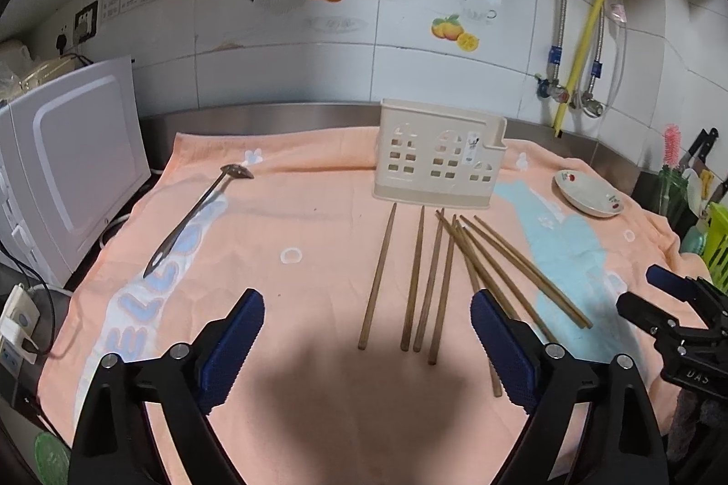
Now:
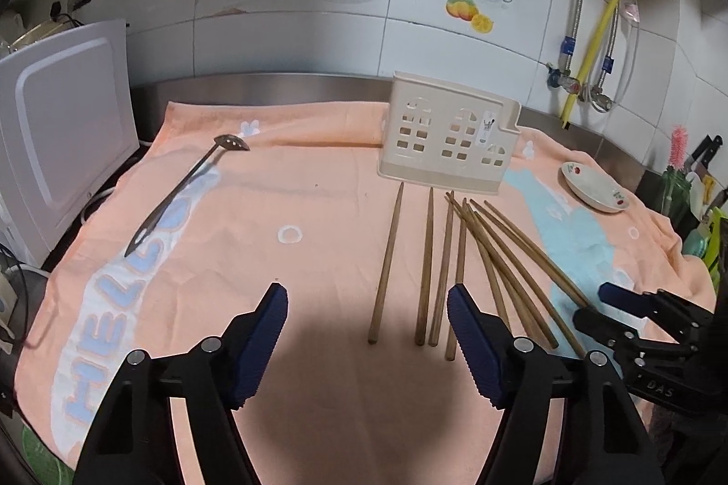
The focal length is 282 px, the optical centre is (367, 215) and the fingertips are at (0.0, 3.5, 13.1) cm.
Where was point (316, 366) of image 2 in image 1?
[311, 370]
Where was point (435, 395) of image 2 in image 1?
[418, 395]
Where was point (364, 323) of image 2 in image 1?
[355, 332]
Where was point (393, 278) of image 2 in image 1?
[383, 292]
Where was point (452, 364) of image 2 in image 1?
[435, 367]
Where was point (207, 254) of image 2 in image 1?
[217, 274]
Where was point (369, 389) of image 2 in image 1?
[358, 390]
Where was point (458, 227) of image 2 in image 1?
[446, 243]
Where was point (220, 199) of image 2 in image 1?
[228, 225]
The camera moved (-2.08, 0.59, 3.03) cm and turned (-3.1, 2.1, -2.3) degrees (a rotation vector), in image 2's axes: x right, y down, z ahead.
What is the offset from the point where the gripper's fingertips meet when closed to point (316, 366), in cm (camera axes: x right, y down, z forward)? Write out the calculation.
Same point in image 1: (311, 370)
Lens distortion: too large to triangulate
Depth ≈ 17.4 cm
Right of the camera ≈ -3.6 cm
Down from the camera ≈ 10.5 cm
Offset = (right, down, depth) − fingertips = (-3.6, 10.5, 17.4) − (0.0, 3.5, 13.1) = (-3.6, 7.0, 4.3) cm
Between the fingers? no
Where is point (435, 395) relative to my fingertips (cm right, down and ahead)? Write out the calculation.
Same point in image 1: (418, 395)
Lens distortion: too large to triangulate
Depth ≈ 16.5 cm
Right of the camera ≈ 4.8 cm
Down from the camera ≈ 12.7 cm
Offset = (right, down, depth) − fingertips = (4.8, 12.7, 16.5) − (0.0, 3.5, 13.1) = (4.8, 9.2, 3.4) cm
Between the fingers? no
